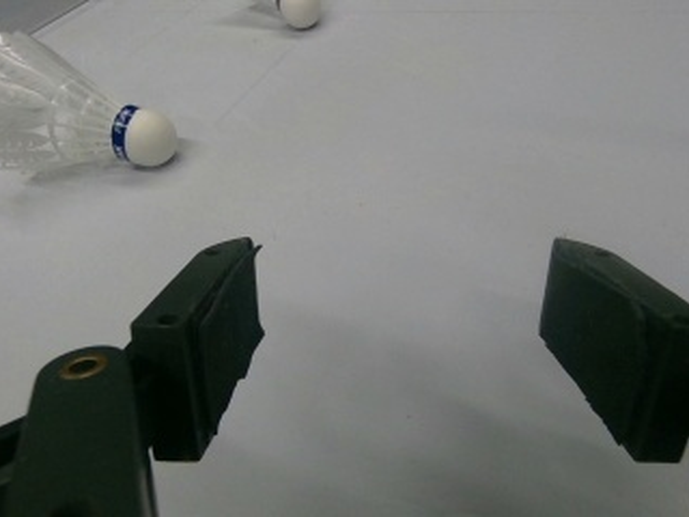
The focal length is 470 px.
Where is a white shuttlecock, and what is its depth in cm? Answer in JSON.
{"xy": [48, 123], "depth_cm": 20.1}
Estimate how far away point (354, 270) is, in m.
0.160
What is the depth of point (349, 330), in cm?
14.4
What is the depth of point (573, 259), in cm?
8.9
